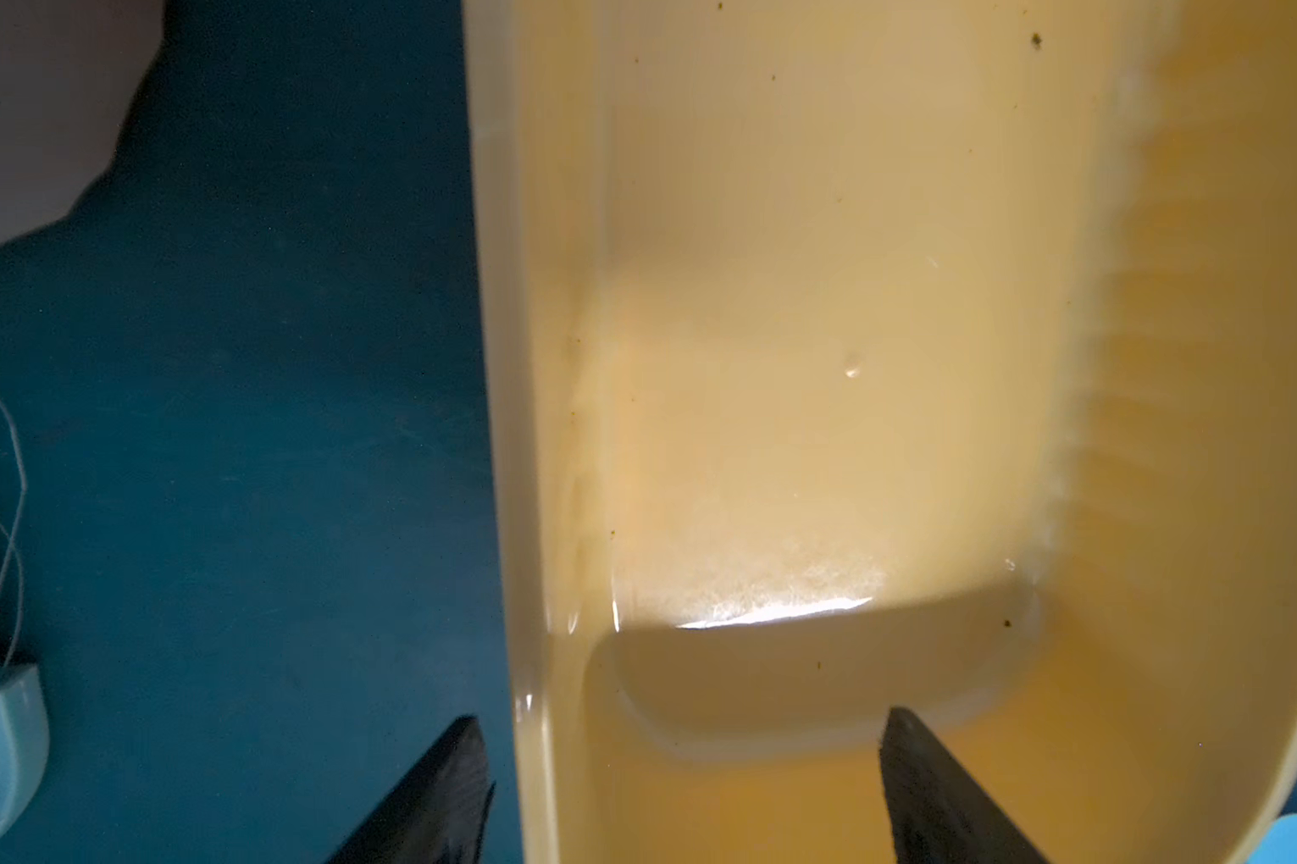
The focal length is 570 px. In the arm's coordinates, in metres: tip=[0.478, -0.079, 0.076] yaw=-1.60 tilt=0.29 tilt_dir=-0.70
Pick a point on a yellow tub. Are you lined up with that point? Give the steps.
Yellow tub: at (989, 170)
Spot straight below the gripper: (644, 533)
Error right in the image ≈ 0.091 m
Error up in the image ≈ 0.087 m
Image right, in the arm's axes = (cos(yaw), sin(yaw)) = (cos(-1.60), sin(-1.60)) = (-0.029, -1.000)
Image up, in the arm's axes = (-sin(yaw), cos(yaw)) = (1.000, -0.029)
Move = error right * image right + error up * image up = 0.091 * (-0.029, -1.000) + 0.087 * (1.000, -0.029) = (0.084, -0.094) m
Target = tip + move = (0.478, -0.079) + (0.084, -0.094) = (0.562, -0.173) m
Distance to move = sqrt(0.084^2 + (-0.094)^2) = 0.126 m
Lined up (within 0.02 m)? 0.126 >= 0.02, so no
